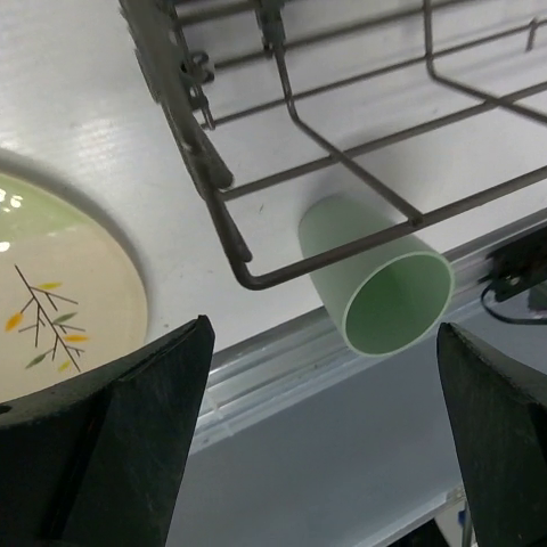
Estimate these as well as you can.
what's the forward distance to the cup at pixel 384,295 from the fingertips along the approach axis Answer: 0.109 m forward.
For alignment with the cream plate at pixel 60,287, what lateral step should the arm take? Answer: It comes to 0.167 m left.
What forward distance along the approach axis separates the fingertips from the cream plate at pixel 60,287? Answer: It's 0.084 m.
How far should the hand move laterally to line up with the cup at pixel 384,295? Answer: It comes to 0.035 m right.
